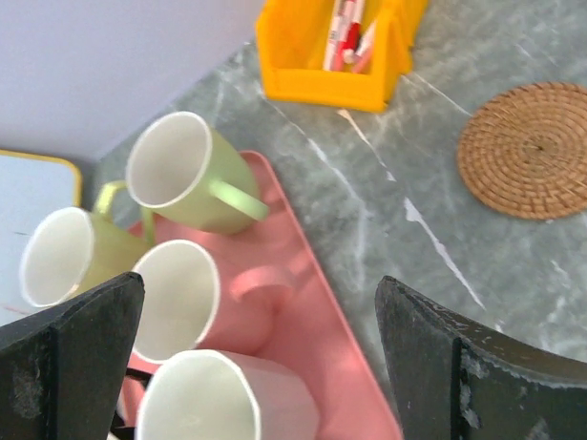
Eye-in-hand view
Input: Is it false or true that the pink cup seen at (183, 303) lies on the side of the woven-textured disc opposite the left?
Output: false
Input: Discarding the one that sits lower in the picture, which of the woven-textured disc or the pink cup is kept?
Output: the woven-textured disc
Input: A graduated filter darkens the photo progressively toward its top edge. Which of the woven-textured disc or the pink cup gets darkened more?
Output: the woven-textured disc
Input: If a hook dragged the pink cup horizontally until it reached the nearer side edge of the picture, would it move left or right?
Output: left
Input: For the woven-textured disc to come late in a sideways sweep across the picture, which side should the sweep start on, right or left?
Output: left
